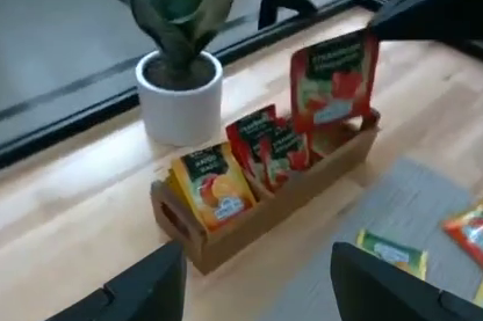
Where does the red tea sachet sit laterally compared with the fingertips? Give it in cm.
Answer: 5.7 right
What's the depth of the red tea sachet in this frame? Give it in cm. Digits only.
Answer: 25.2
